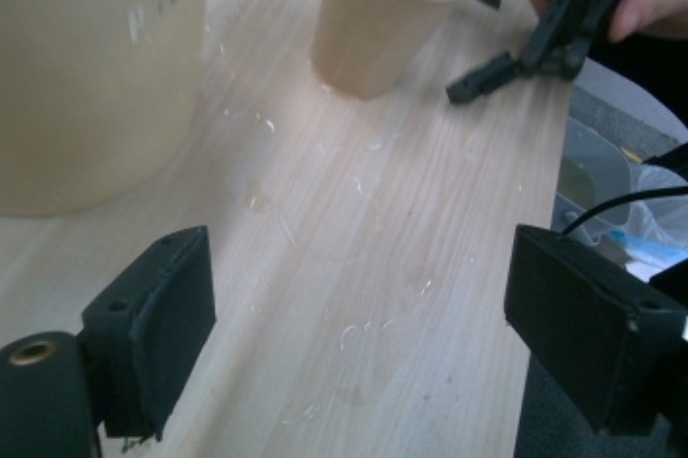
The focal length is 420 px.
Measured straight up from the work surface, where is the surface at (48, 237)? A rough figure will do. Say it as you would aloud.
zero inches
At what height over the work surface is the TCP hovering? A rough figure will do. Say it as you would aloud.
three inches
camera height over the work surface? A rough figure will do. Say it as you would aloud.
seven inches
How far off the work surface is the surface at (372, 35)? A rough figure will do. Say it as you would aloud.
two inches
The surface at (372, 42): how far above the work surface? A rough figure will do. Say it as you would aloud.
two inches
